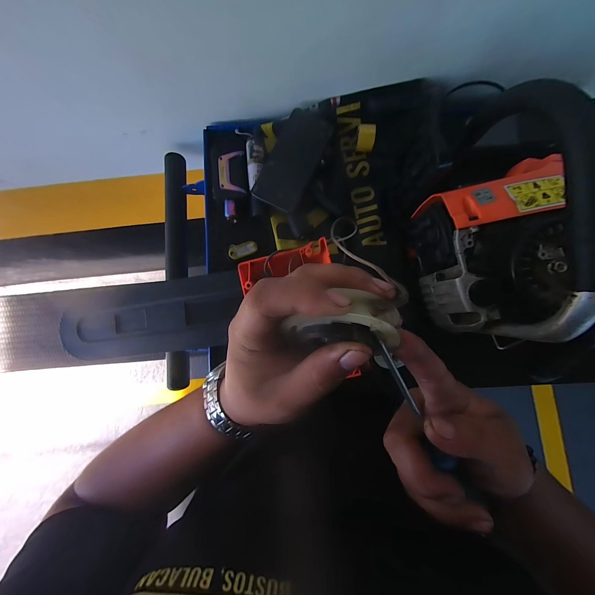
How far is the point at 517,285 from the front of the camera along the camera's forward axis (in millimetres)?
262

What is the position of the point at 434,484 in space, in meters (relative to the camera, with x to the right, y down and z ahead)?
(0.082, 0.113, 0.154)

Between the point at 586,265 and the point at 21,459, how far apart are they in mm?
2373

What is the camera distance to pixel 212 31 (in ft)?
2.39

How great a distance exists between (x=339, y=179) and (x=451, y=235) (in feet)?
0.71

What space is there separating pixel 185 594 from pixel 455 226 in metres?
0.37

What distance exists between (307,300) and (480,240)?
272 mm

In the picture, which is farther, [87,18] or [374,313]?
[87,18]

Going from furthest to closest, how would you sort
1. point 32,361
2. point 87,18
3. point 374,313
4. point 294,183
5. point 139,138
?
point 32,361 > point 139,138 > point 87,18 > point 294,183 > point 374,313

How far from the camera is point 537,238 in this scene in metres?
0.27

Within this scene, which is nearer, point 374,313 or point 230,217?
point 374,313

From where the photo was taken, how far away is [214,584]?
0.14 m

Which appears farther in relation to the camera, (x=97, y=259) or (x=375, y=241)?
(x=97, y=259)

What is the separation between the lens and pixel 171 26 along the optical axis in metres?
0.68

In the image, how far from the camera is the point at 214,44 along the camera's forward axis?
74.1cm

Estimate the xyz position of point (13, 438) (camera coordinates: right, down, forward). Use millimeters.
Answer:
(-1561, 775, 1401)

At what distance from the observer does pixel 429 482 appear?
0.15m

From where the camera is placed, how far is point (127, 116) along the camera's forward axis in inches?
28.74

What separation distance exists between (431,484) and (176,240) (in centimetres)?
49.2

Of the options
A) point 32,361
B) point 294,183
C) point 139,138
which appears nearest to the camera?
point 294,183

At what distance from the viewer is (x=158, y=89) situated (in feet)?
2.42

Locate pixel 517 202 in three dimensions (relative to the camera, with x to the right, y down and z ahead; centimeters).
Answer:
(23.7, -10.2, 27.5)

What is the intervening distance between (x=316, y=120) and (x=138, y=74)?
634mm
